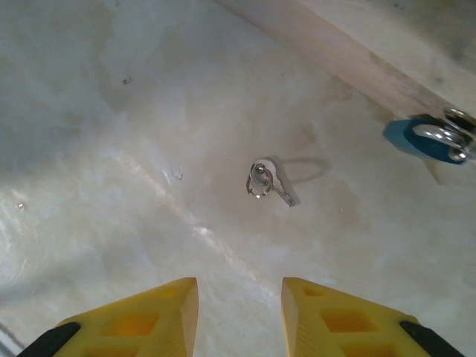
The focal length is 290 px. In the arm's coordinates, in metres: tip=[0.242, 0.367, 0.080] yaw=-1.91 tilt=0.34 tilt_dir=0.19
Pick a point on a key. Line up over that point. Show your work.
Key: pixel (267, 181)
Spot straight below the gripper: (261, 226)
Offset right in the image ≈ 0.004 m
Offset up in the image ≈ 0.026 m
Image right, in the arm's axes = (cos(yaw), sin(yaw)) = (cos(-1.91), sin(-1.91)) = (-0.333, -0.943)
Image up, in the arm's axes = (-sin(yaw), cos(yaw)) = (0.943, -0.333)
Move = offset right * image right + offset up * image up = 0.004 * (-0.333, -0.943) + 0.026 * (0.943, -0.333) = (0.023, -0.012) m
Target = tip + move = (0.242, 0.367) + (0.023, -0.012) = (0.265, 0.355) m
Length of the move = sqrt(0.023^2 + (-0.012)^2) = 0.026 m
Lined up before the move (within 0.02 m)? 0.026 >= 0.02, so no
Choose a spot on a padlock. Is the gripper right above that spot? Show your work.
Padlock: pixel (435, 140)
Spot straight below the gripper: (261, 226)
Offset right in the image ≈ 0.065 m
Offset up in the image ≈ 0.047 m
Image right, in the arm's axes = (cos(yaw), sin(yaw)) = (cos(-1.91), sin(-1.91)) = (-0.333, -0.943)
Image up, in the arm's axes = (-sin(yaw), cos(yaw)) = (0.943, -0.333)
Move = offset right * image right + offset up * image up = 0.065 * (-0.333, -0.943) + 0.047 * (0.943, -0.333) = (0.023, -0.077) m
Target = tip + move = (0.242, 0.367) + (0.023, -0.077) = (0.265, 0.290) m
Length of the move = sqrt(0.023^2 + (-0.077)^2) = 0.080 m
Lined up (within 0.02 m)? 0.080 >= 0.02, so no
